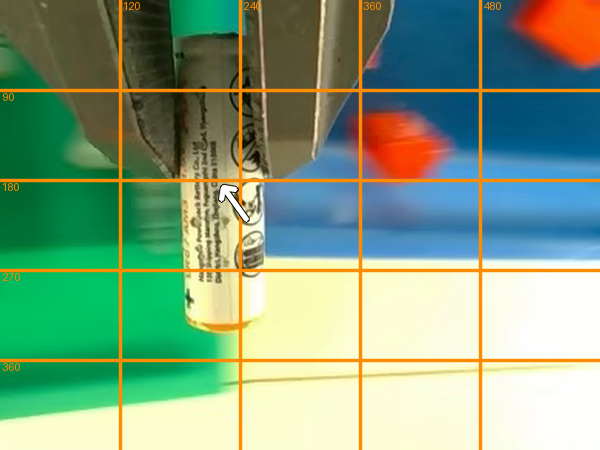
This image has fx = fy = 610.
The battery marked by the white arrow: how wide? 13 millimetres
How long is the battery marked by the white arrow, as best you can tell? 47 millimetres
